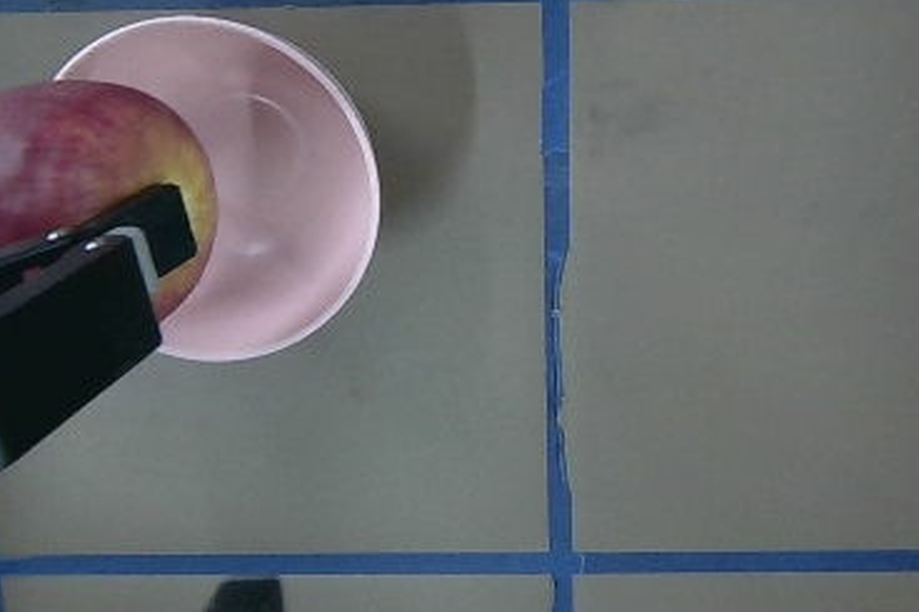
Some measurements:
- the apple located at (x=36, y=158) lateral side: left
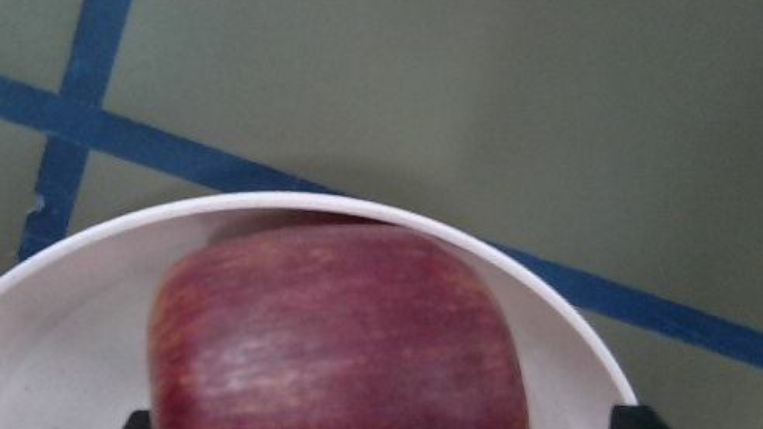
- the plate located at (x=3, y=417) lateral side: left
